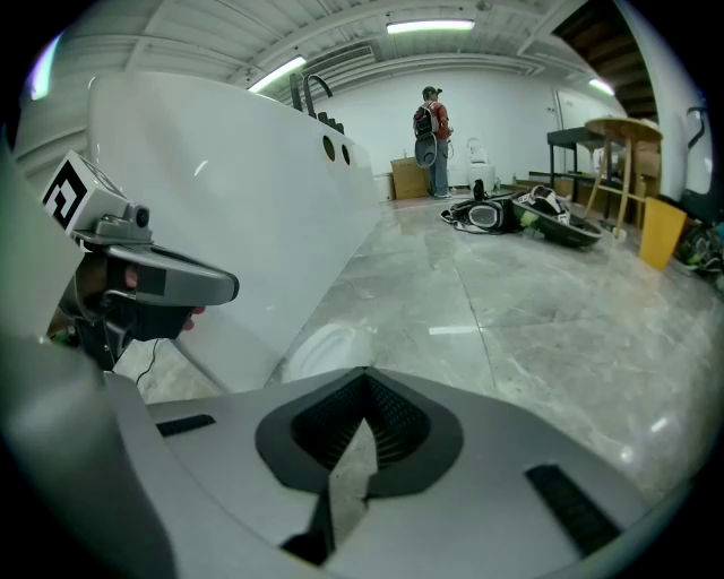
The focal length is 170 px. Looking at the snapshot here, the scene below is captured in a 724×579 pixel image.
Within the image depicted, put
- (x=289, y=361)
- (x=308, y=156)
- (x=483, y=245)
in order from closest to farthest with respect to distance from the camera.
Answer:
(x=289, y=361), (x=308, y=156), (x=483, y=245)

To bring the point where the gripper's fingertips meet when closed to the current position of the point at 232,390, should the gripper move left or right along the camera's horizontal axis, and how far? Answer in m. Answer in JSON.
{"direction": "left", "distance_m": 0.209}

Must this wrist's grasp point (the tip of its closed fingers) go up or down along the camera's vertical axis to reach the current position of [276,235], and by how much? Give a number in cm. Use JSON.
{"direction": "up", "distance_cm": 15.9}

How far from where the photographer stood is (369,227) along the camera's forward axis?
0.998m

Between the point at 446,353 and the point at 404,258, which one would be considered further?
the point at 404,258

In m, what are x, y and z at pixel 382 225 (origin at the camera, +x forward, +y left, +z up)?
(1.105, -0.125, 0.393)

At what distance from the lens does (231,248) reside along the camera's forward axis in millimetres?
243

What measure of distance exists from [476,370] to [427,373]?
79mm

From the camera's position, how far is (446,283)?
0.427 metres

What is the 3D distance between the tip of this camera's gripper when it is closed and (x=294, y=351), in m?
0.288

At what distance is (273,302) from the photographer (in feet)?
1.067

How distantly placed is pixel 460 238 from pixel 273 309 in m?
0.739

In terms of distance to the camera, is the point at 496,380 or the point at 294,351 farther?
the point at 294,351

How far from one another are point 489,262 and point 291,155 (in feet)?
2.128

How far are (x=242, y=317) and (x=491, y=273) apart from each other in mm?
595

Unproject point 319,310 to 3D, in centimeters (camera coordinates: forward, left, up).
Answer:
(44.8, 12.0, -7.0)

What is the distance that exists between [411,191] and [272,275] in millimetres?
2528

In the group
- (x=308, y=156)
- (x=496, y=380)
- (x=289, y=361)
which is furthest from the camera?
(x=308, y=156)

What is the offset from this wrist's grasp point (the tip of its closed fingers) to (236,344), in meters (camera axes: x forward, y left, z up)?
(0.133, 0.206, -0.048)

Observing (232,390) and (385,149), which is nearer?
(232,390)

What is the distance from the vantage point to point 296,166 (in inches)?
15.62

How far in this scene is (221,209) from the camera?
0.220 meters

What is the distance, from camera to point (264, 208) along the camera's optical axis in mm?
308

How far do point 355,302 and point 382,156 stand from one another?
9.395 feet

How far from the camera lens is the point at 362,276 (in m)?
0.556

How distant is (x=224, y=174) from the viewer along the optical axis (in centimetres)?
21.6

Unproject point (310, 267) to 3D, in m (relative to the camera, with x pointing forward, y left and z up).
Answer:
(0.454, 0.146, 0.046)
